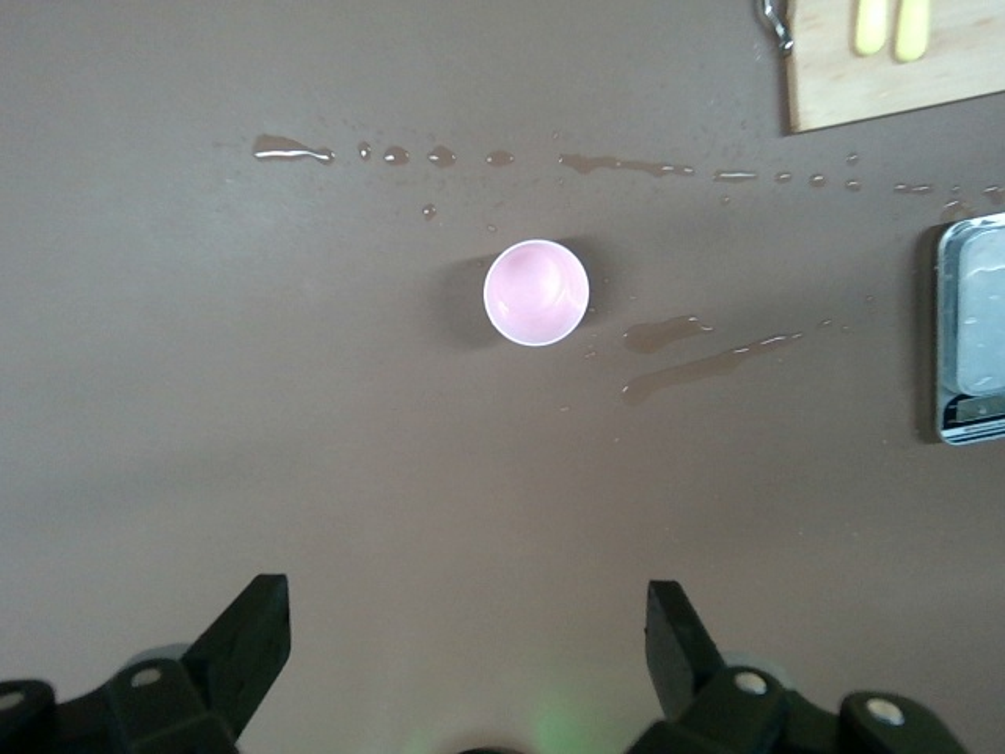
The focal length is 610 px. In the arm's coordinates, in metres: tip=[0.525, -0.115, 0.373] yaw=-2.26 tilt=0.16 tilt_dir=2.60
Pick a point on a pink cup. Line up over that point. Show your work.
Pink cup: pixel (536, 283)
Where the gripper would land: (484, 348)
Offset right in the image ≈ 0.044 m
Offset up in the image ≈ 0.058 m
Image right, in the arm's axes = (cos(yaw), sin(yaw)) = (cos(-2.26), sin(-2.26)) = (-0.636, -0.772)
Image up, in the arm's axes = (-sin(yaw), cos(yaw)) = (0.772, -0.636)
Move = offset right · image right + offset up · image up = 0.044 · (-0.636, -0.772) + 0.058 · (0.772, -0.636) = (0.017, -0.071) m
Target = tip + move = (0.525, -0.115) + (0.017, -0.071) = (0.542, -0.186) m
Distance to move = √(0.017² + (-0.071)²) = 0.073 m
Lined up already (within 0.02 m)? 0.073 ≥ 0.02, so no
